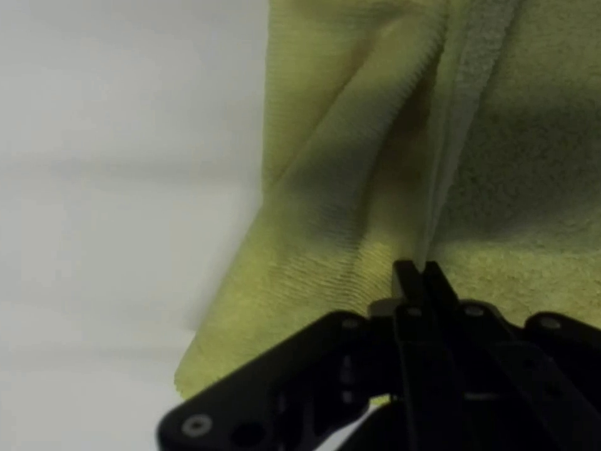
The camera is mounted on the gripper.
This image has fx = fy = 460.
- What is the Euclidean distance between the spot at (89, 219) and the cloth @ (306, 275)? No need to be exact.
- About 10cm
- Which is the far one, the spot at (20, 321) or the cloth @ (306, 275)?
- The spot at (20, 321)
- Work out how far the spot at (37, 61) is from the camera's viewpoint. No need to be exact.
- About 18cm
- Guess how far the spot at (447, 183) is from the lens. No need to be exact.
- About 17cm
